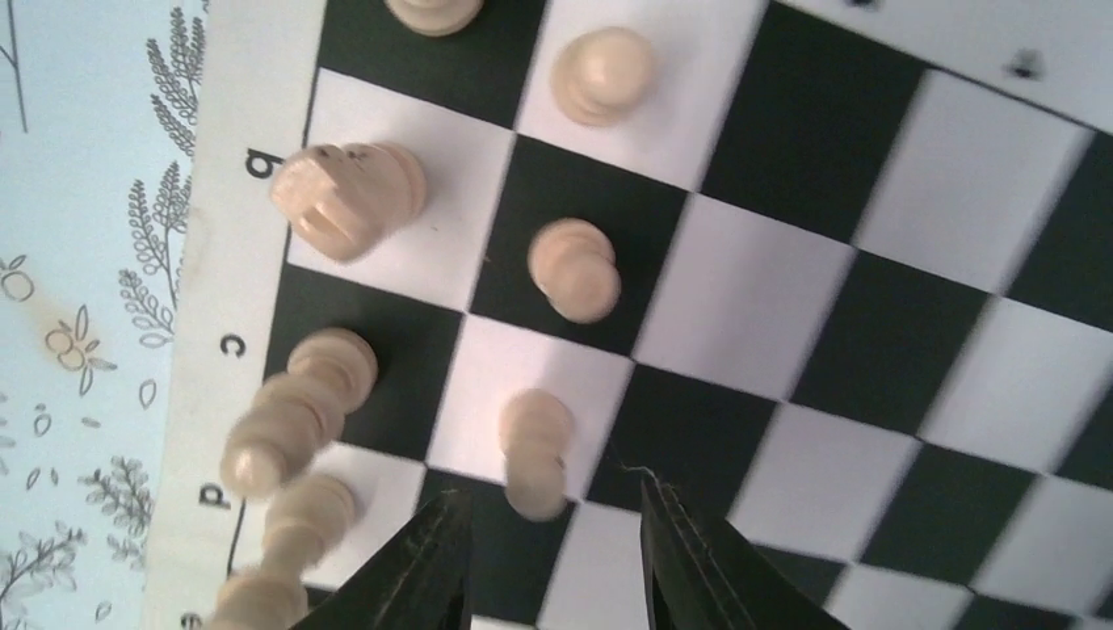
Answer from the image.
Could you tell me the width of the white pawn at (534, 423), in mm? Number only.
11
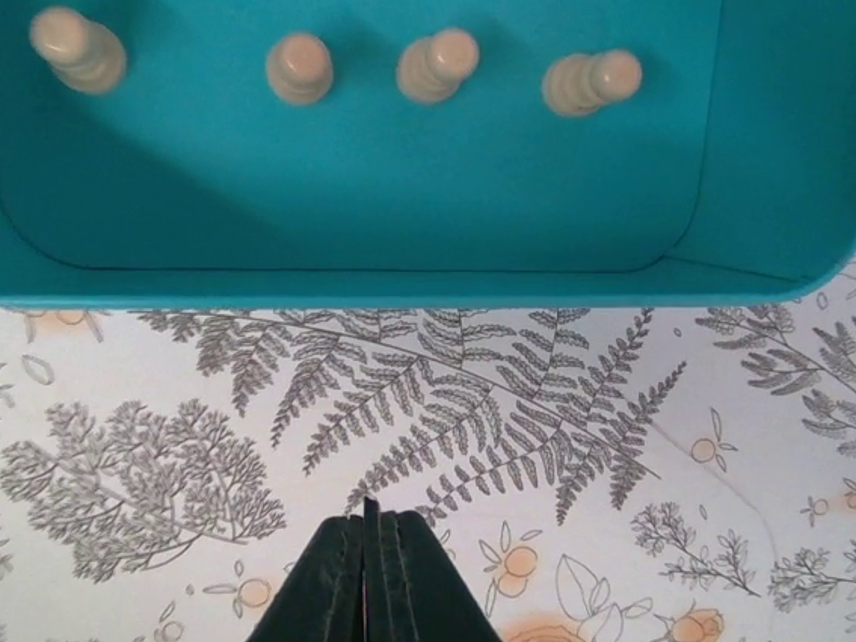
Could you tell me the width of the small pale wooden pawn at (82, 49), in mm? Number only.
14
